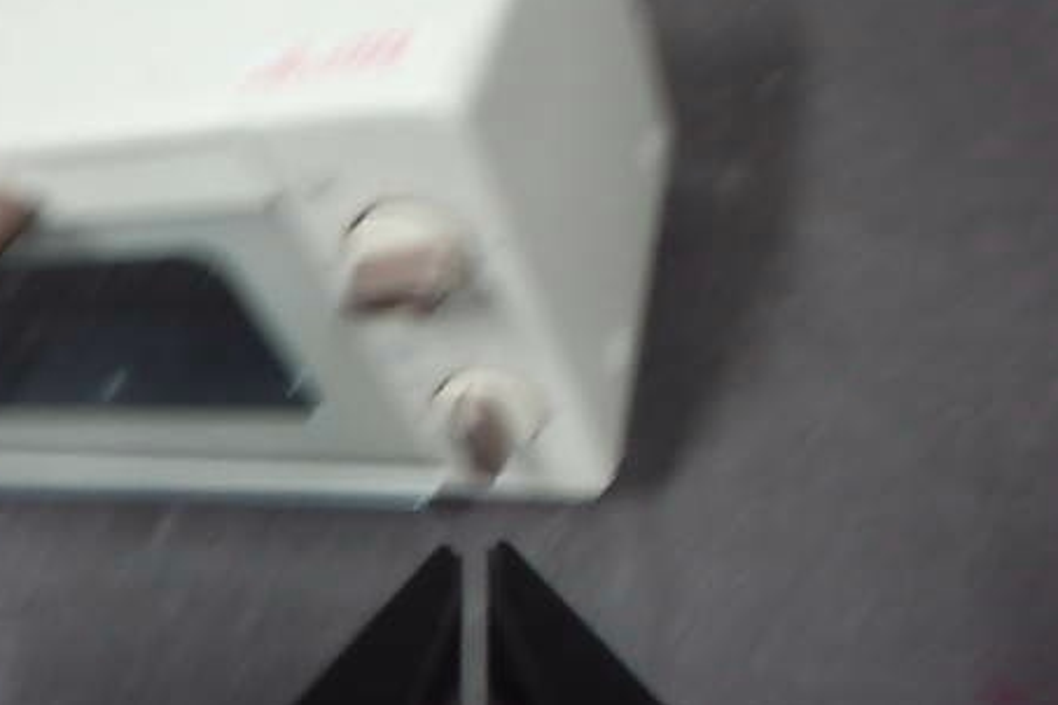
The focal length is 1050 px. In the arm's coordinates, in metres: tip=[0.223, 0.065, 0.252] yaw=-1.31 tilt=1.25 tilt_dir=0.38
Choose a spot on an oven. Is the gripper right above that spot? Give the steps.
Oven: at (241, 211)
Spot straight below the gripper: below the image
Gap right in the image ≈ -0.085 m
Gap up in the image ≈ 0.177 m
Image right, in the arm's axes = (cos(yaw), sin(yaw)) = (cos(-1.31), sin(-1.31)) = (0.258, -0.966)
Image up, in the arm's axes = (-sin(yaw), cos(yaw)) = (0.966, 0.258)
Move = gap right * image right + gap up * image up = -0.085 * (0.258, -0.966) + 0.177 * (0.966, 0.258) = (0.149, 0.128) m
Goal = tip + move = (0.223, 0.065) + (0.149, 0.128) = (0.372, 0.193) m
Distance to move = sqrt(0.149^2 + 0.128^2) = 0.196 m
Lined up (within 0.02 m)? 0.196 >= 0.02, so no
